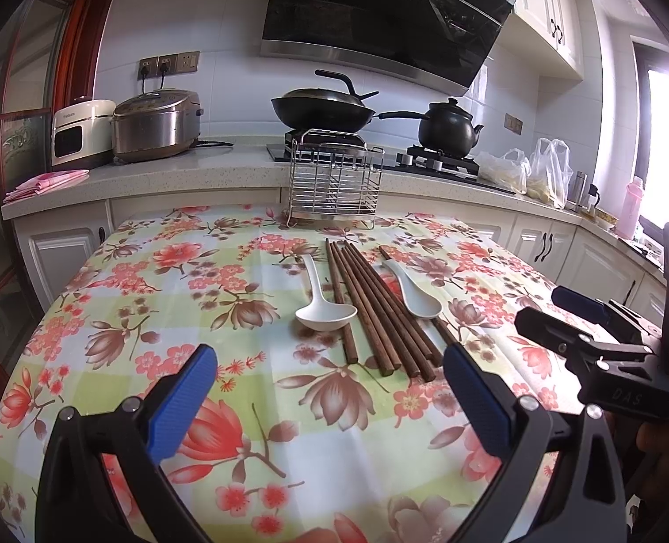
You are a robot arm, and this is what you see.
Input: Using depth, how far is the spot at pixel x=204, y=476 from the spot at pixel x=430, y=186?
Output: 64.5cm.
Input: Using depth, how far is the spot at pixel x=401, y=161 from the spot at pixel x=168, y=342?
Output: 66.6cm.
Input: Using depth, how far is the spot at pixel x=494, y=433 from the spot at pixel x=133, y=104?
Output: 86.8cm.
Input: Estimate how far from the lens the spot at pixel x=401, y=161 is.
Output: 66.5cm.
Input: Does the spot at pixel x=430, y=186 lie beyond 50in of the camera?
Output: No.
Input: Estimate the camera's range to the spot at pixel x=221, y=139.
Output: 90.8cm.
